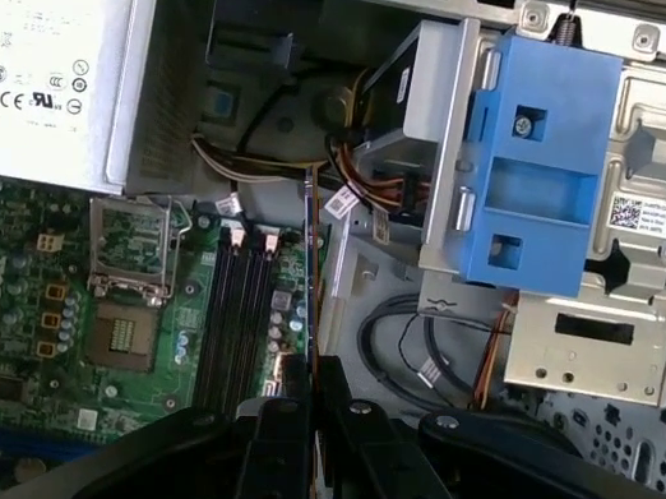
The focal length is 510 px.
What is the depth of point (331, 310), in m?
0.333
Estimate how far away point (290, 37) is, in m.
0.175
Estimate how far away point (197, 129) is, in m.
0.315
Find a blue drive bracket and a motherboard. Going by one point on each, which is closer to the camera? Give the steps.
Blue drive bracket: pixel (539, 129), depth ≈ 16.8 cm
Motherboard: pixel (86, 301), depth ≈ 31.7 cm
Compare the depths: 16.8 < 31.7
Closer to the camera: blue drive bracket
